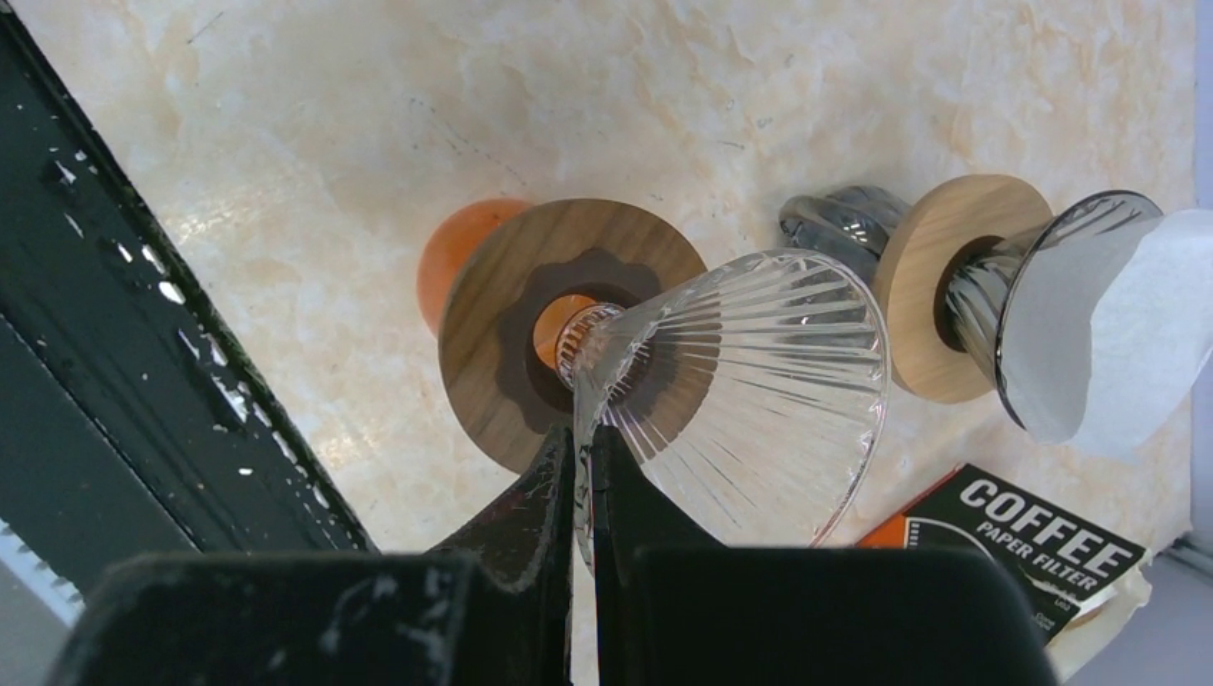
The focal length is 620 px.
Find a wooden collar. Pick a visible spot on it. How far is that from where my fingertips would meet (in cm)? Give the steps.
Where the fingertips would meet: at (590, 432), depth ≈ 14.9 cm
Wooden collar: at (494, 335), depth ≈ 19.7 cm
Forward = object depth - fingertip depth = 19.7 - 14.9 = 4.8 cm
Right of the fingertips ≈ -3.2 cm
Down from the fingertips ≈ -2.4 cm
Total distance = sqrt(forward^2 + right^2 + down^2) = sqrt(4.8^2 + (-3.2)^2 + (-2.4)^2) = 6.2 cm
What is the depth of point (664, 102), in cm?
34.3
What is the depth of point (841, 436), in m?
0.194
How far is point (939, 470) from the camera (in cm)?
50.2
